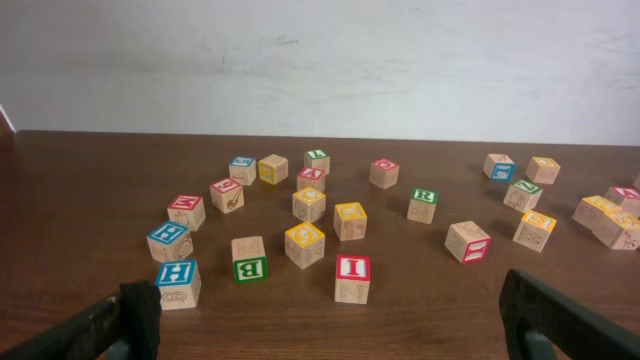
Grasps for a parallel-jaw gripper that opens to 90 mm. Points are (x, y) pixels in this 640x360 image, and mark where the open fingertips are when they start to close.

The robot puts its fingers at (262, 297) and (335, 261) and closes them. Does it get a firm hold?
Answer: No

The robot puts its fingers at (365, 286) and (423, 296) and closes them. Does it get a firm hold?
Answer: No

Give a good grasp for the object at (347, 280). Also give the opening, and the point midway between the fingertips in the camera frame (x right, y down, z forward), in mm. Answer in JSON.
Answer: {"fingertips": [[324, 282], [378, 288]], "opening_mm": 50, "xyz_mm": [28, 98, 303]}

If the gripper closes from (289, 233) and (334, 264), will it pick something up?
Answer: Yes

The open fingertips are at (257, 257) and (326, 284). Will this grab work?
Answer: No

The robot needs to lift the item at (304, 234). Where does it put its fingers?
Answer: [[273, 239], [338, 263]]

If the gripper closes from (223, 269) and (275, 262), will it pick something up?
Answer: Yes

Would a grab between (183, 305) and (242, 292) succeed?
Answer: No

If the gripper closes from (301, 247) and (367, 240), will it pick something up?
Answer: No

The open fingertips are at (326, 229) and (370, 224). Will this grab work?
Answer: Yes

